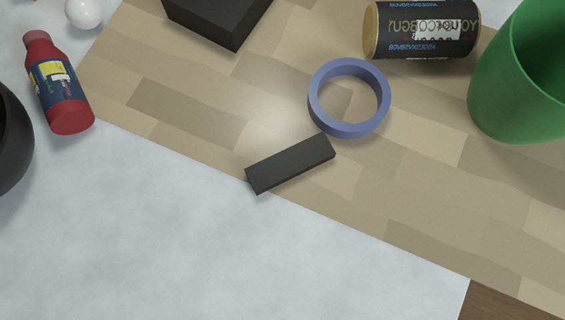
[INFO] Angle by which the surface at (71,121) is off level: 90°
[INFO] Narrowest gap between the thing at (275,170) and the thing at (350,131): 0.2 in
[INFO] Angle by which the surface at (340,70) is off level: 90°
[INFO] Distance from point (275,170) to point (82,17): 11.9 in
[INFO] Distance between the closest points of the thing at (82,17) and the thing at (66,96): 1.1 in
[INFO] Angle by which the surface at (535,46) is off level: 79°
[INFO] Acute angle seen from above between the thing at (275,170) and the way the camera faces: 63°
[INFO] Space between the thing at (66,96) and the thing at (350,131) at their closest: 9.8 in
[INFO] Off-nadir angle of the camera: 17°
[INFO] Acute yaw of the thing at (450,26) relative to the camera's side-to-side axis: 1°
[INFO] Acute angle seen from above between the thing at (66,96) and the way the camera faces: 30°
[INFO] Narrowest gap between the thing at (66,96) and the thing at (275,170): 7.3 in
